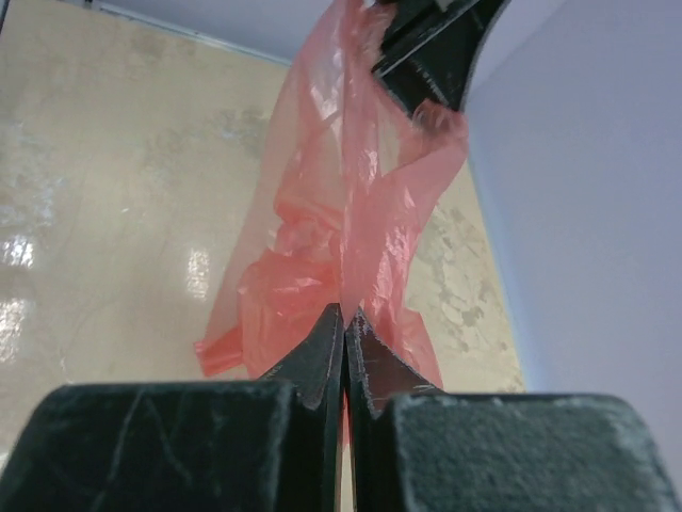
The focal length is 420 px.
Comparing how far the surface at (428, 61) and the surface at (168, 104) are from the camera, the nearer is the surface at (428, 61).
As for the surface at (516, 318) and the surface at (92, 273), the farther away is the surface at (516, 318).
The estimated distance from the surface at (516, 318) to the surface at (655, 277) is 8.3 inches.
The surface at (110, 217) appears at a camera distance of 17.8 inches.
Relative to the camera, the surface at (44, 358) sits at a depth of 14.9 inches.
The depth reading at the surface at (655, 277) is 20.8 inches.
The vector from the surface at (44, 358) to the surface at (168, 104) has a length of 13.3 inches.
